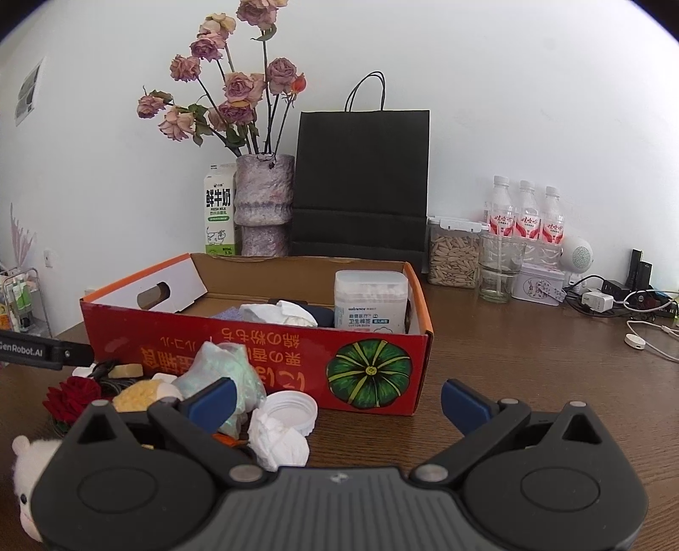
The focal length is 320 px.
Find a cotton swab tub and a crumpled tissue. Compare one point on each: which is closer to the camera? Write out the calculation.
Cotton swab tub: at (371, 299), depth ≈ 27.2 cm
Crumpled tissue: at (278, 314), depth ≈ 24.3 cm
Compare the depths: 24.3 < 27.2
Closer: crumpled tissue
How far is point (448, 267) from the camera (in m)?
0.556
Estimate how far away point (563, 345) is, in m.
0.338
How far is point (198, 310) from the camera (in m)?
0.408
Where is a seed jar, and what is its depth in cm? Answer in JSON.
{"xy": [454, 254], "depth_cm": 54.5}
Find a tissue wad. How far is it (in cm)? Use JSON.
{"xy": [278, 443], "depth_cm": 17.0}
